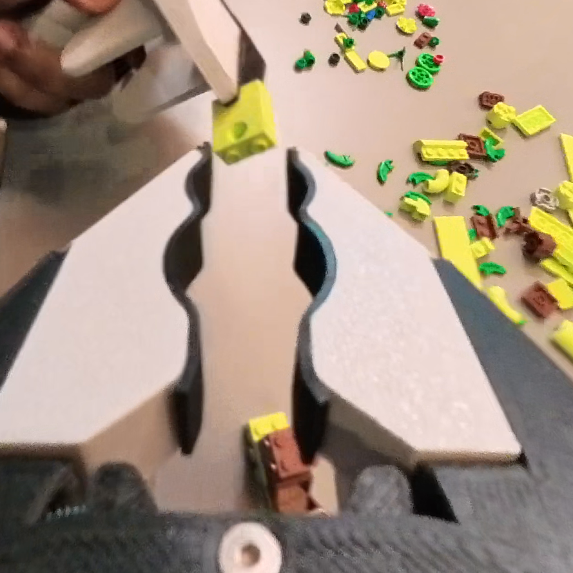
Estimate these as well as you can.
In three-dimensional space, how far apart are the surface at 249,343 and the surface at 256,176? (in cm) Approximately 9.6 cm.
In three-dimensional space, how far apart are the surface at 213,321 and the surface at 561,544? (in cm) Approximately 20.0 cm.
In three-dimensional space, how far apart are the surface at 510,55 and the surface at 301,491? (in cm) Approximately 36.4 cm.
How far is the surface at 249,343 from where the picture was taken? (in cm) Approximately 25.3 cm.
What is the range offset of the surface at 213,321 behind the surface at 116,379? (in cm) Approximately 17.9 cm.
Depth of the surface at 256,176 from the viewer? (in cm) Approximately 29.0 cm.
